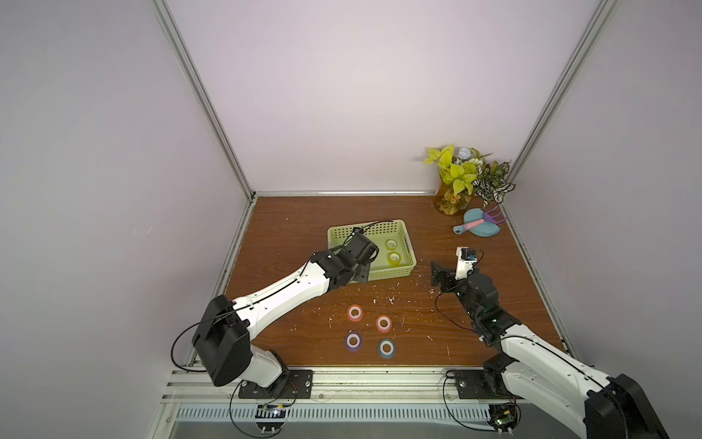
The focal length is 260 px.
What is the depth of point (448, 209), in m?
1.145
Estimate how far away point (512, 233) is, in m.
1.120
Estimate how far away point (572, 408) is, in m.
0.485
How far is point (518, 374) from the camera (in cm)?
60.7
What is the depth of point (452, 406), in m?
0.717
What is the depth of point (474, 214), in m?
1.143
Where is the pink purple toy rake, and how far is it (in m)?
(487, 218), 1.133 m
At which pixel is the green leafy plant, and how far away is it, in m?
(486, 181), 0.910 m
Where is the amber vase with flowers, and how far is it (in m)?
(450, 203), 1.099 m
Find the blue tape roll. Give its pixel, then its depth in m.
(387, 346), 0.810 m
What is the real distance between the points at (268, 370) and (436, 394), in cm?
46.5
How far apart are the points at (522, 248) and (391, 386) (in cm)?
76.0
